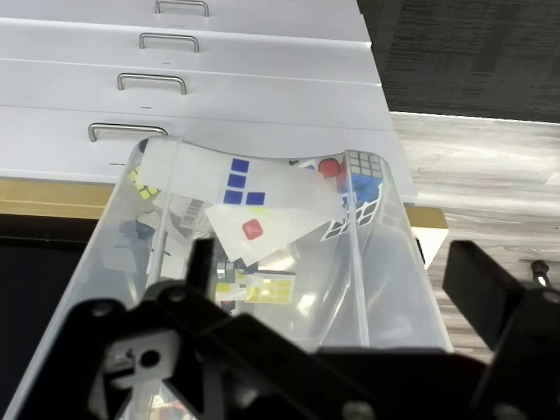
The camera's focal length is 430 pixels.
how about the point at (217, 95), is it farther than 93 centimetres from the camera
no
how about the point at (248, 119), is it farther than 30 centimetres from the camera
yes
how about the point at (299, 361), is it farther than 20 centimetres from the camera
no
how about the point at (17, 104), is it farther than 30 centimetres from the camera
yes
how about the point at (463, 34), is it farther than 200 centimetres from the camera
no
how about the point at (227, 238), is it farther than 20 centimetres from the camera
yes
